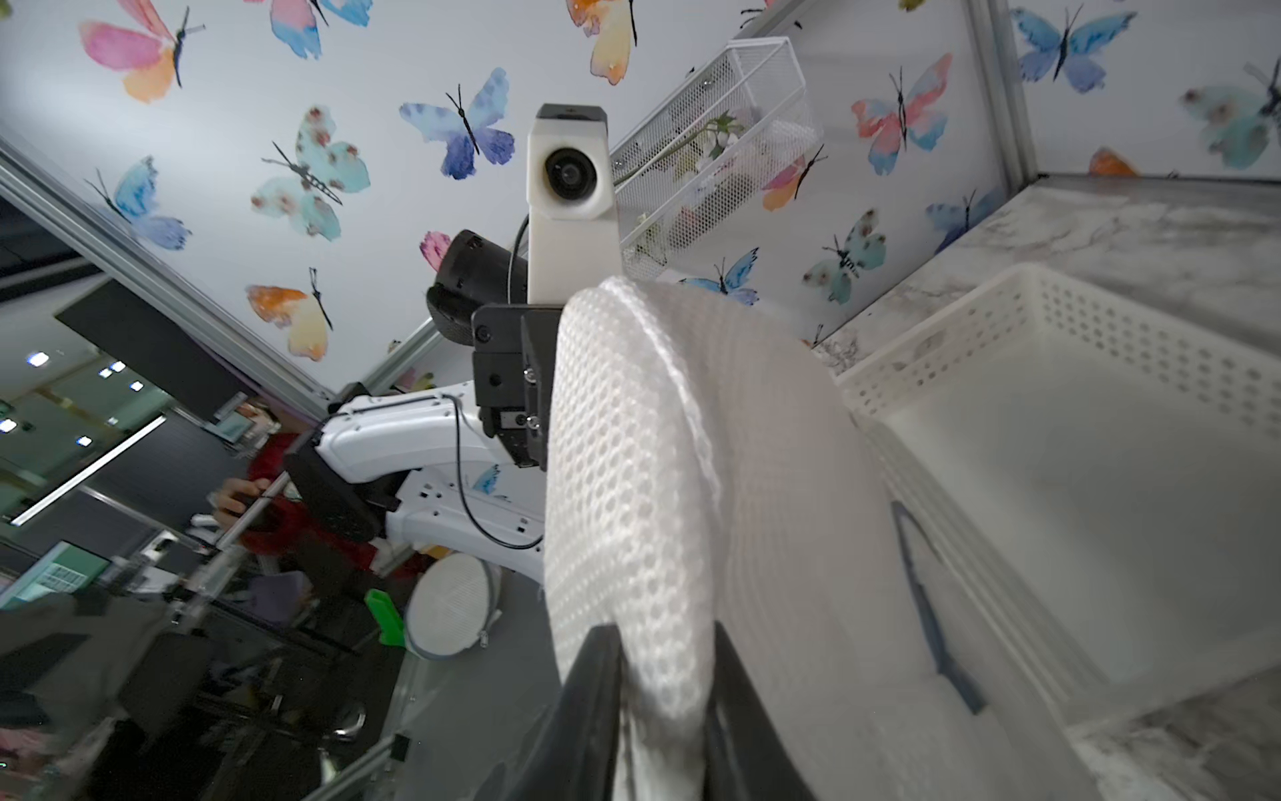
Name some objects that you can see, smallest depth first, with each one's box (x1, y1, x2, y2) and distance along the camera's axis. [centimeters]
white plastic basket: [839, 265, 1281, 720]; 38.1 cm
white mesh wall basket: [612, 37, 822, 279]; 55.2 cm
green plastic object: [364, 589, 405, 647]; 84.4 cm

